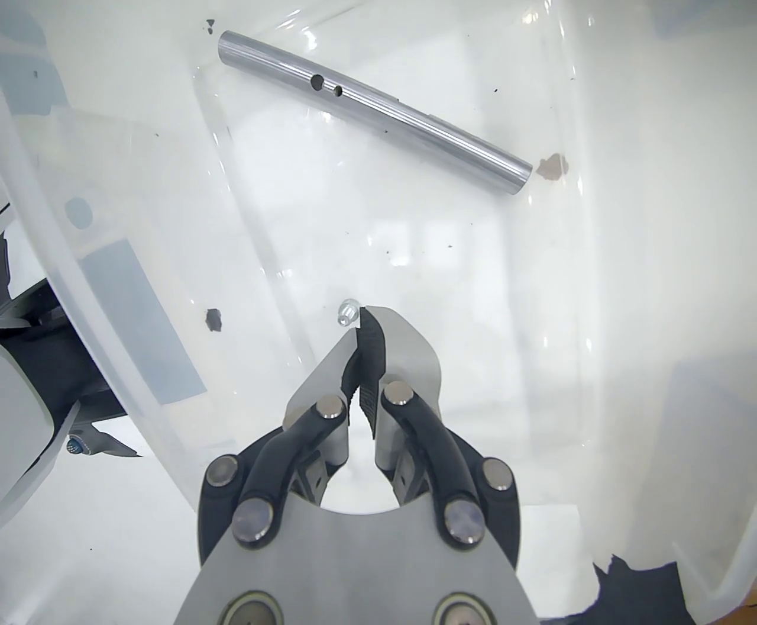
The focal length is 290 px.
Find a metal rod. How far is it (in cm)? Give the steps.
Location: (374, 113)
Endpoints: (366, 124), (382, 92)
Size in pixels = √((382 - 366)² + (124 - 92)²) = 36 px
Real size ≈ 1.5 cm
Depth = focal length · real size / size in pixels = 290 · 1.5 / 36 = 12.1 cm
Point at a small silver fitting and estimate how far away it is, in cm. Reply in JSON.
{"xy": [348, 311], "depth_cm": 17.2}
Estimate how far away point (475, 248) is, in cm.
15.2
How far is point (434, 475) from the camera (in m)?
0.07
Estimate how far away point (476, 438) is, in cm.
19.3
